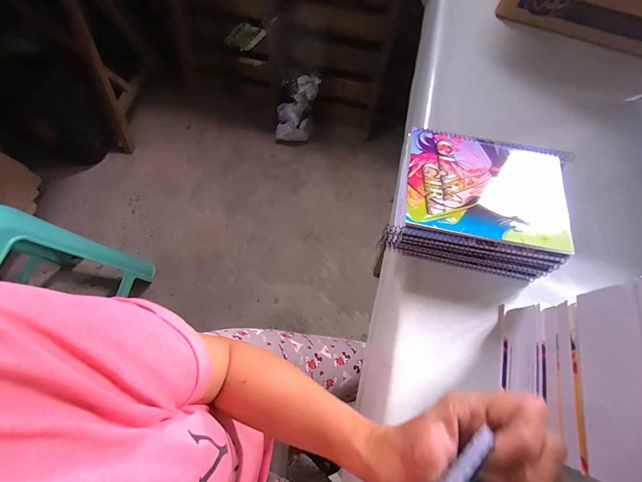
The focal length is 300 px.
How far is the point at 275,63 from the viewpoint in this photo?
136.5cm

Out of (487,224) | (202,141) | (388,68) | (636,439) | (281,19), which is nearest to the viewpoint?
(636,439)

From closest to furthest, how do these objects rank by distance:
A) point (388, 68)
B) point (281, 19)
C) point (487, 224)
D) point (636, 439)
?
point (636, 439) < point (487, 224) < point (281, 19) < point (388, 68)

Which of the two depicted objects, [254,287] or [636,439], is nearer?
[636,439]

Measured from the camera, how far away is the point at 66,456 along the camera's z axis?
14.7 cm

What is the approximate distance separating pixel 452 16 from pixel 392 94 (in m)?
0.88

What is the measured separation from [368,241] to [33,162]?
4.890ft

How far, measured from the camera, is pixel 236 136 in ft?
4.59

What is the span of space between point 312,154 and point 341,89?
310 mm

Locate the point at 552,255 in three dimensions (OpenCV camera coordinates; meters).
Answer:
(0.272, 0.017, 0.349)

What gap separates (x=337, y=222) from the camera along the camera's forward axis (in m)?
1.31

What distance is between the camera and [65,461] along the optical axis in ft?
0.48

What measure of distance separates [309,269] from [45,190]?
3.562 ft

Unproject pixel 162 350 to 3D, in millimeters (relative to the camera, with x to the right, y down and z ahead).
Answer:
(-120, 83, 226)

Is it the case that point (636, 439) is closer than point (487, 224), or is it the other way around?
point (636, 439)

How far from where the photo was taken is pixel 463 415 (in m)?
0.17

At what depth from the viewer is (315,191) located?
134.8 cm

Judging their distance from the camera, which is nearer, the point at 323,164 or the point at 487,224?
the point at 487,224

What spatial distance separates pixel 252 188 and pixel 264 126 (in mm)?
555

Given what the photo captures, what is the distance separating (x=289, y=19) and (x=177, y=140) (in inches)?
29.94

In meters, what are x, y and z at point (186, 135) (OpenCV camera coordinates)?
(-0.645, -0.504, 1.432)

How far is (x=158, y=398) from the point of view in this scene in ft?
0.69

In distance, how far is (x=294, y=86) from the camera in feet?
4.39
